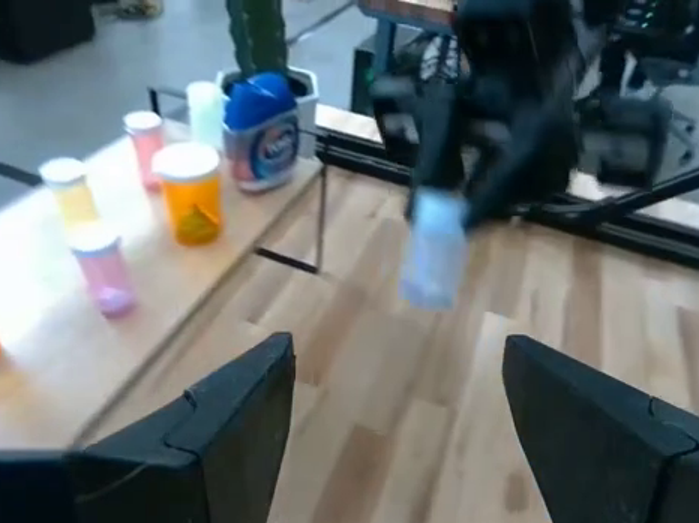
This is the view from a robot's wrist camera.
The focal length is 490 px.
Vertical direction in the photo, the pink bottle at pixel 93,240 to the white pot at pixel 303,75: up.
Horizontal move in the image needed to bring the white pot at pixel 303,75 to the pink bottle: left.
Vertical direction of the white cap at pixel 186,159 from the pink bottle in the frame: up
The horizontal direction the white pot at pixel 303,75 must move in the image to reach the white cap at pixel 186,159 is left.
